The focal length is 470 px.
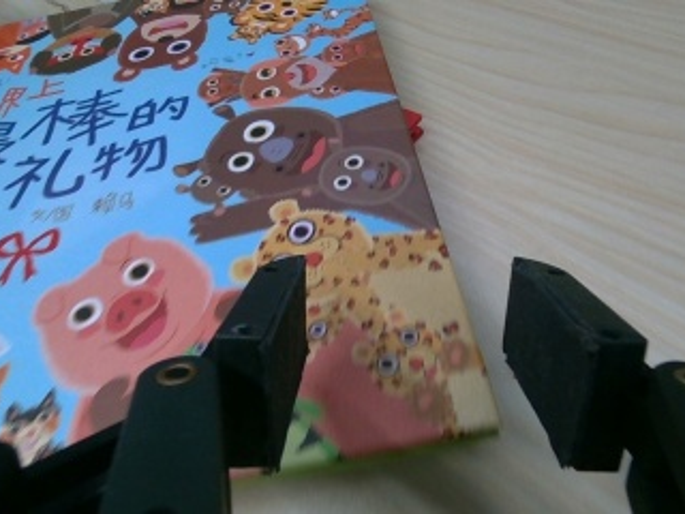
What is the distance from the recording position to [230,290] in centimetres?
14.4

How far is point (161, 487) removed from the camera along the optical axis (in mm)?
47

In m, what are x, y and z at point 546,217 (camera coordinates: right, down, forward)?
(0.073, -0.014, 0.163)

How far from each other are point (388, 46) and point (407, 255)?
0.149m

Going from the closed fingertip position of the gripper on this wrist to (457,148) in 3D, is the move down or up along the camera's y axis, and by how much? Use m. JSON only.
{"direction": "up", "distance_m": 0.051}

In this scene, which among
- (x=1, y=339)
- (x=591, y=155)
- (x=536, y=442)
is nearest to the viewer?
(x=536, y=442)

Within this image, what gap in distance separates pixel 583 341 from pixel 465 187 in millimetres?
119

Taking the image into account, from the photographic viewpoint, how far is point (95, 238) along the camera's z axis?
0.172 metres

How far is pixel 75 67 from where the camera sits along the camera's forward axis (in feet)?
0.791

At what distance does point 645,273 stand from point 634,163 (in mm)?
49

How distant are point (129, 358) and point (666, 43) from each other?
0.821ft

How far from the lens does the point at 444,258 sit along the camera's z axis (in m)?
0.139

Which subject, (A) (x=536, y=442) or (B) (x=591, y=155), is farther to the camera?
(B) (x=591, y=155)

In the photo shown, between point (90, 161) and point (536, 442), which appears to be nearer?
point (536, 442)

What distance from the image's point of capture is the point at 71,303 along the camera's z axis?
0.152m

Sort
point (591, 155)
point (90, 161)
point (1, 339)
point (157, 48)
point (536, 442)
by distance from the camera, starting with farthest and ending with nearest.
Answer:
point (157, 48), point (90, 161), point (591, 155), point (1, 339), point (536, 442)

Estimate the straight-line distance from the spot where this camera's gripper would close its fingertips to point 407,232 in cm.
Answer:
4.1

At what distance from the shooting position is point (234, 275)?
0.149 meters

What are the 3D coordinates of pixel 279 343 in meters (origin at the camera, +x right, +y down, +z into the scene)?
(-0.010, 0.014, 0.075)

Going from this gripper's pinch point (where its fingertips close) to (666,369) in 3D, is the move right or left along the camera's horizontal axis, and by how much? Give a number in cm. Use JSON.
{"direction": "right", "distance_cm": 3.3}

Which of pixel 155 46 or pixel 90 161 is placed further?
pixel 155 46

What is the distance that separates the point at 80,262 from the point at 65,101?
0.103 m

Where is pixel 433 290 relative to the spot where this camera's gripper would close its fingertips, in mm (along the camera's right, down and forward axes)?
(12, 3, 17)

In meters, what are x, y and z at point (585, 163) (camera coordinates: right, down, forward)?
(0.093, -0.036, 0.173)

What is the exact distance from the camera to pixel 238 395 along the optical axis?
0.071 m

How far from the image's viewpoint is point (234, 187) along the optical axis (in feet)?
0.580

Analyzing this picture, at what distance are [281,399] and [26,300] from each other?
0.122 m
